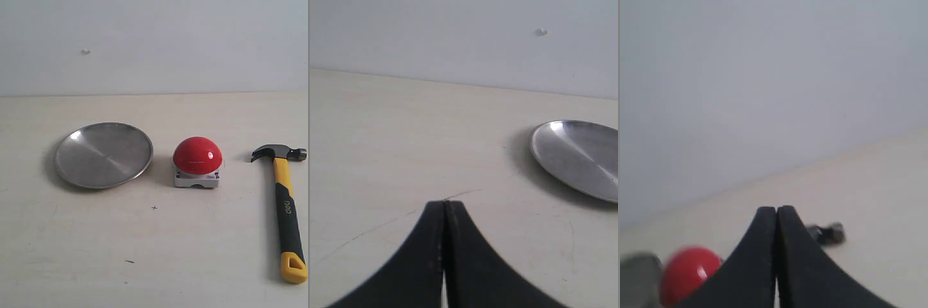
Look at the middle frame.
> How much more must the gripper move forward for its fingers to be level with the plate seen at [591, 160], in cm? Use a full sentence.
Only counting the approach direction, the plate seen at [591, 160] is forward of the fingertip plane by 33.3 cm.
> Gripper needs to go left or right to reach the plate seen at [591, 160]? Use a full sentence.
To line up with the plate seen at [591, 160], the gripper must shift right.
